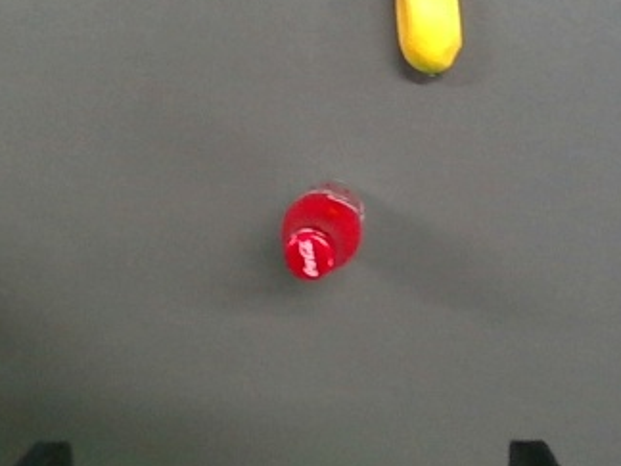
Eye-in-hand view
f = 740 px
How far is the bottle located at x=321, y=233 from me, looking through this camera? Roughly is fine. 41 centimetres
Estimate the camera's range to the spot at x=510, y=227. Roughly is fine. 58 centimetres
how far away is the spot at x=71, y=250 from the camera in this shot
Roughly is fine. 61 centimetres
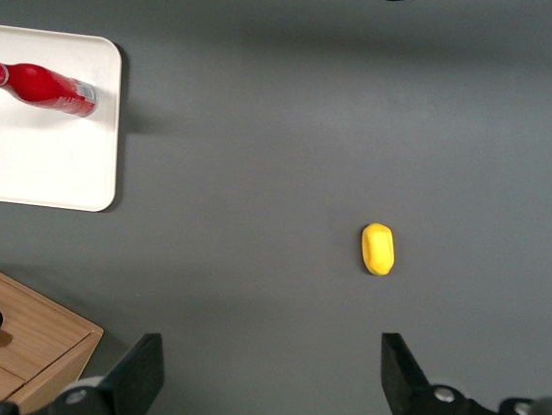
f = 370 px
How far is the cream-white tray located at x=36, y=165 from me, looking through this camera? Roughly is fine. 60 centimetres
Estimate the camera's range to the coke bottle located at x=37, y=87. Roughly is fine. 47 centimetres
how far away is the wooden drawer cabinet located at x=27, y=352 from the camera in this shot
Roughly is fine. 51 centimetres
